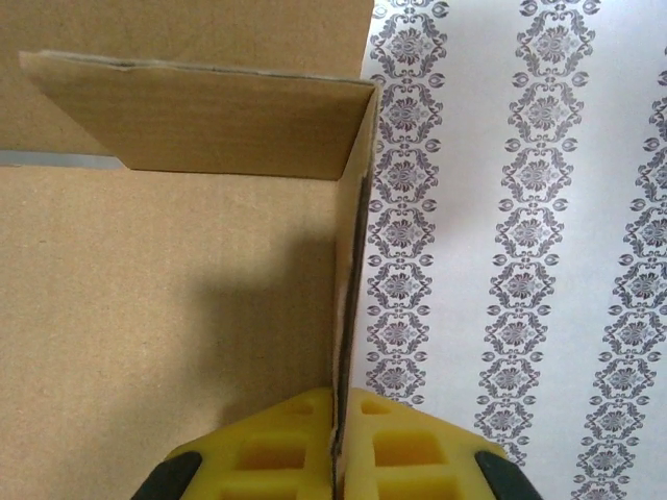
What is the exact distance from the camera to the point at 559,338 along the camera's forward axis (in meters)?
0.466

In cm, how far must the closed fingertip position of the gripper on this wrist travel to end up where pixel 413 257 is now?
35.9

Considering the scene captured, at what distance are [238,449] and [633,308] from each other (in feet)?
1.712

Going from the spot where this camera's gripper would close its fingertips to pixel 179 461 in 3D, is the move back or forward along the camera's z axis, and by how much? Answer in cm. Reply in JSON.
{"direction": "back", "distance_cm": 3.1}

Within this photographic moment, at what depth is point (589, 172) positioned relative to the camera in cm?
40.9

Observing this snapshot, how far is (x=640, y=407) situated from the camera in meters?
0.490

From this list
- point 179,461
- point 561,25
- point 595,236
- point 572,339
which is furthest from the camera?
point 572,339

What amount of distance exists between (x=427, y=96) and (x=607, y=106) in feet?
0.568

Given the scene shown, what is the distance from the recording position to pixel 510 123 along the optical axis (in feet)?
1.300

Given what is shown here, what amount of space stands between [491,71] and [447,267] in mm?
197

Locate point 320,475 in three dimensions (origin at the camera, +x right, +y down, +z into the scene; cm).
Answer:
(-0.2, 3.2, 6.0)

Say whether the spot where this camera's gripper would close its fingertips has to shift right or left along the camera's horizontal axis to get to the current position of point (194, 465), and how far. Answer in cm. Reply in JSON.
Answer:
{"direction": "left", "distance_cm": 2.2}

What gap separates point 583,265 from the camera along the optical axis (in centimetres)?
43.9

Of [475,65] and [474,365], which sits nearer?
[475,65]

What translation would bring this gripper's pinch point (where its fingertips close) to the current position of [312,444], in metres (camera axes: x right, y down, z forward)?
(-0.004, -0.004, -0.025)

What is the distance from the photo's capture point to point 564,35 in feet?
1.219

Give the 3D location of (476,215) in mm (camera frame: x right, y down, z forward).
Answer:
(148, -41, 425)

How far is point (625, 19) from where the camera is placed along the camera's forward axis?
36.7 centimetres

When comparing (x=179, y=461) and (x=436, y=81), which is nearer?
(x=179, y=461)

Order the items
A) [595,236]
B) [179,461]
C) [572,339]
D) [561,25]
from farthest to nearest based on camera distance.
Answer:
[572,339] > [595,236] > [561,25] > [179,461]

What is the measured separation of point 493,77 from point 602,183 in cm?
15.8

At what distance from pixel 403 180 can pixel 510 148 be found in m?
0.109

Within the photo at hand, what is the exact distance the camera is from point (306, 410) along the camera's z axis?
7.9cm

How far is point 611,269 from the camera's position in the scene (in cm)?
44.0

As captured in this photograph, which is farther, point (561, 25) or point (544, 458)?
point (544, 458)

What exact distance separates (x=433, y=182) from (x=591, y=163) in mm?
159

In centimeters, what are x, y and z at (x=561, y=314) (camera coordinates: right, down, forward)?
(25.5, 6.7, 45.7)
